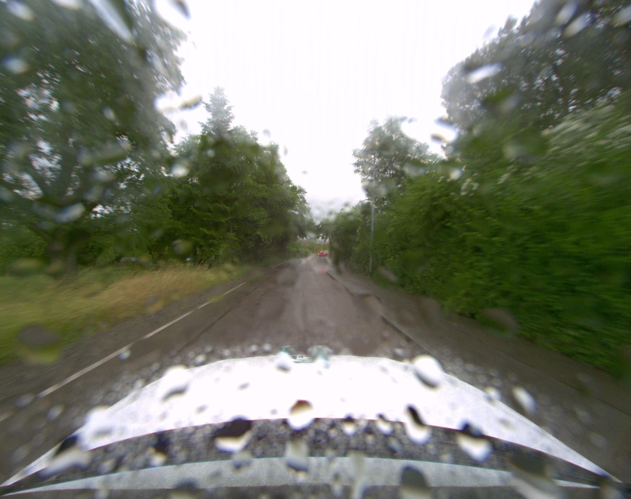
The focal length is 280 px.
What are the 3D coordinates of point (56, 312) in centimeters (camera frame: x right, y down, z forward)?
(-451, 108, 453)

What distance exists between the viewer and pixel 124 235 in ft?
32.3

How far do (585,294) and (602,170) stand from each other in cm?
180

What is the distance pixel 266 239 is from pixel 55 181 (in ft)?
36.7

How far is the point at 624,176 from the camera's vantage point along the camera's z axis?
4004 millimetres

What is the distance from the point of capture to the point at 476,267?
5.61m

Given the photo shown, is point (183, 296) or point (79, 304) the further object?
point (183, 296)

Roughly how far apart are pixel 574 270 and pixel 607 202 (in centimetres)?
96

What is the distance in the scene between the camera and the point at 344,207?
170 feet

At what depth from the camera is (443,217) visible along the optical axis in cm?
747

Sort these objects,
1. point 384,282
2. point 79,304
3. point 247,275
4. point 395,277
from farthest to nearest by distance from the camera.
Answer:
point 247,275 → point 384,282 → point 395,277 → point 79,304

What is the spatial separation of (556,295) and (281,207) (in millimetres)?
17974

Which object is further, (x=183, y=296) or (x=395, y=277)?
(x=395, y=277)

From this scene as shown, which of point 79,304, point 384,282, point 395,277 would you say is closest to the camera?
point 79,304

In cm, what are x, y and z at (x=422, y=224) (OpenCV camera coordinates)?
(315, -73, 846)

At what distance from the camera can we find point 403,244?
9691 mm

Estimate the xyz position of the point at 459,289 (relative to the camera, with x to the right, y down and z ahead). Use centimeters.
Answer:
(313, 87, 623)

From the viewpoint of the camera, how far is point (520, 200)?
453 cm

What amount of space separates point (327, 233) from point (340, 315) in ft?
60.9

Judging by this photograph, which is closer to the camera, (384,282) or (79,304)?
(79,304)

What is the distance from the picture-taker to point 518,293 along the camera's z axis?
4638 mm

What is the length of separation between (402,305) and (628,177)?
470cm

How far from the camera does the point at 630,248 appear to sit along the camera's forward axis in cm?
339
